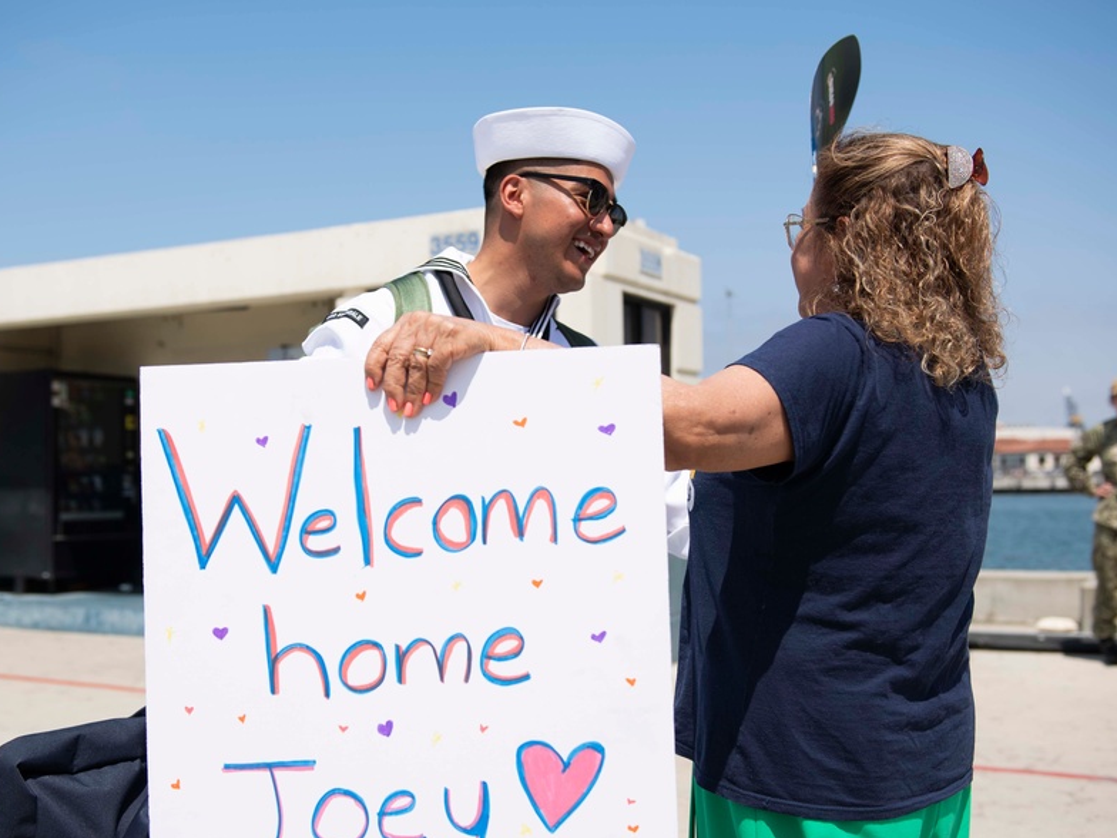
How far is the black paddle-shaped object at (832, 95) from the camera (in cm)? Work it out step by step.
Opposite edges: (841, 38), (814, 172)
Real size ≈ 27.0 cm
Apparent size = sqrt((841 - 814)^2 + (172 - 38)^2) = 137 px
Focal length ≈ 1110 px
Depth = focal length * real size / apparent size = 1110 * 27.0 / 137 = 218.8 cm
